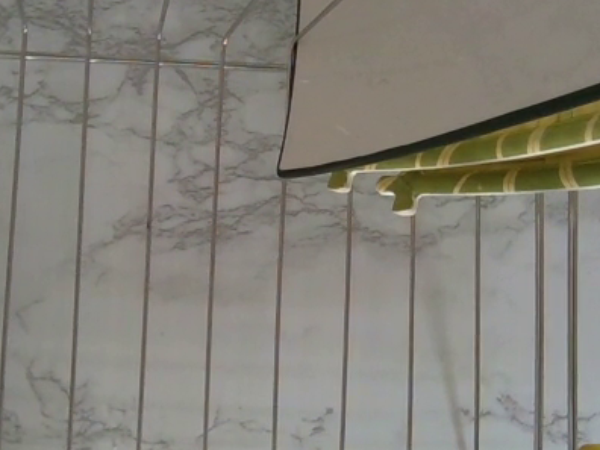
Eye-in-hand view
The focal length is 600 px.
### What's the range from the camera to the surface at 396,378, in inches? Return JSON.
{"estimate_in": 11.5}

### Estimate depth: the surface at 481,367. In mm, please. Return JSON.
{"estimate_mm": 296}

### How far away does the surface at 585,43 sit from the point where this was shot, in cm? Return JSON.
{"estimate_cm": 14.9}

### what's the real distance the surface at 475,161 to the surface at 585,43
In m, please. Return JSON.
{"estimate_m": 0.068}

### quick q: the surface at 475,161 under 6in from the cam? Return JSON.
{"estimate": false}

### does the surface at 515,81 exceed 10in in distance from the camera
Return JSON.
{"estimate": false}

